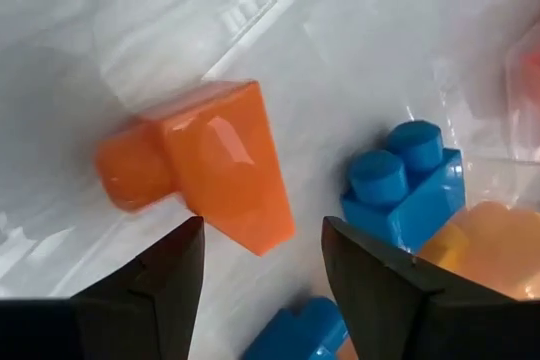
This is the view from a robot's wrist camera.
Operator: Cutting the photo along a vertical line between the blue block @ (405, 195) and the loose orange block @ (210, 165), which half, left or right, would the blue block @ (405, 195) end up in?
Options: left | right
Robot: right
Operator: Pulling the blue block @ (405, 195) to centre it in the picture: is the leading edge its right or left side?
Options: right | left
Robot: left
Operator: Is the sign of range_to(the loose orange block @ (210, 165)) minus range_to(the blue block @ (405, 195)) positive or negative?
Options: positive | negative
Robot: negative
